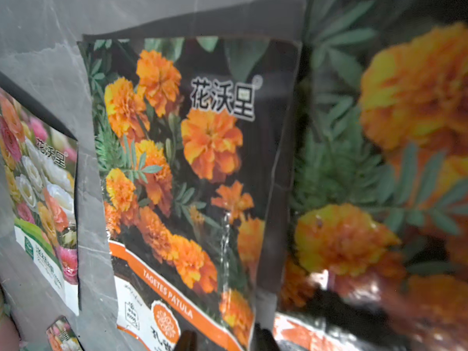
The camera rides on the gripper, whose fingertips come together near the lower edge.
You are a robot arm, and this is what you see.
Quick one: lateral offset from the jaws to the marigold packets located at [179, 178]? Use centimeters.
Left 1.9 cm.
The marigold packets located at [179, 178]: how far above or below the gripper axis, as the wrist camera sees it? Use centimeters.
Up 4.6 cm.
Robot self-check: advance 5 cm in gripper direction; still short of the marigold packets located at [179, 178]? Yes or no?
No.
